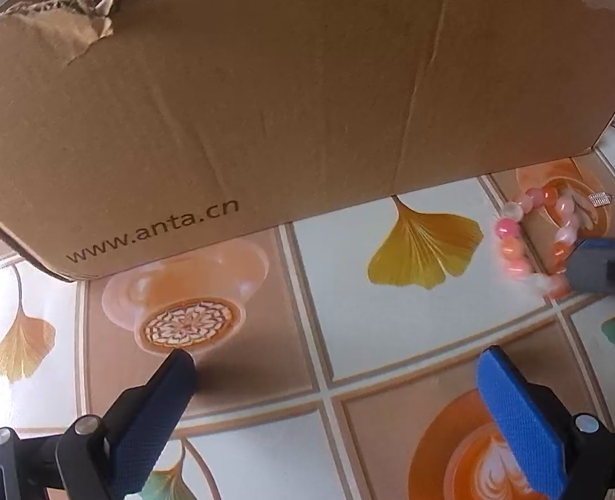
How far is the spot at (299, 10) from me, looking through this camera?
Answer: 7 centimeters.
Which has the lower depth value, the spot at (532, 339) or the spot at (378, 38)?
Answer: The spot at (378, 38).
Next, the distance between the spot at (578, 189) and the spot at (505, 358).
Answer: 12 centimeters.
